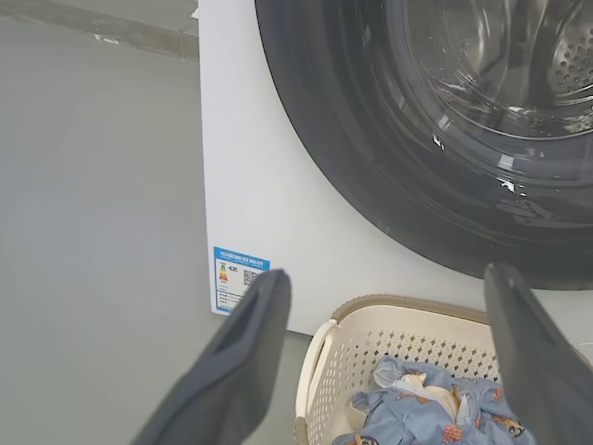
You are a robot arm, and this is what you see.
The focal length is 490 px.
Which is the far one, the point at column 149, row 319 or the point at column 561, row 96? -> the point at column 149, row 319
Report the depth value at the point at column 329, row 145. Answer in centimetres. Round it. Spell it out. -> forty-two centimetres
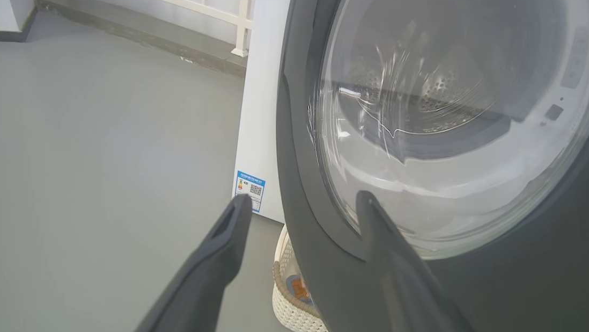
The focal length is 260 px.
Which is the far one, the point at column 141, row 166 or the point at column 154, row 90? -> the point at column 154, row 90
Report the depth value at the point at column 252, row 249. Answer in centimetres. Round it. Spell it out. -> sixty centimetres
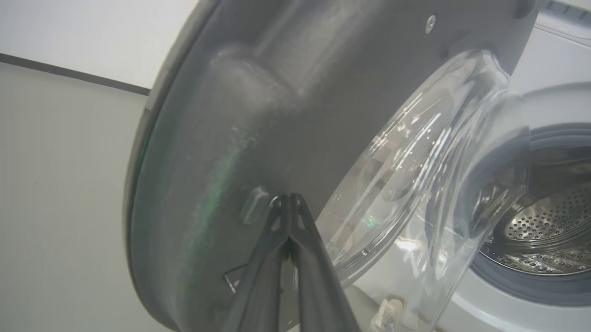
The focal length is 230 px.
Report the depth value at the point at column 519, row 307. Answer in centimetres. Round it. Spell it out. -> thirty-nine centimetres
